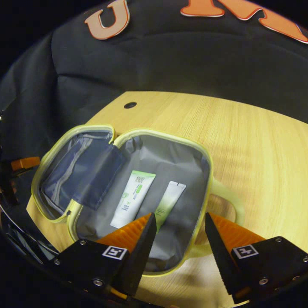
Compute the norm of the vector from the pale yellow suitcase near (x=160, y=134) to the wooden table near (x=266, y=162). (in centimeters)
About 26.8 centimeters.
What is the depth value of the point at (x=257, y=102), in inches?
About 13.9 inches.
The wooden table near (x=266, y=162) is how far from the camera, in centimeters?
About 24.8 centimeters.
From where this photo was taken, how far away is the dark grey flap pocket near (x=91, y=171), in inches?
About 9.8 inches.
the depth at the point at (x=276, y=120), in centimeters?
About 31.5 centimeters.
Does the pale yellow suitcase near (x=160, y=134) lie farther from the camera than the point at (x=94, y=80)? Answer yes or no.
No.
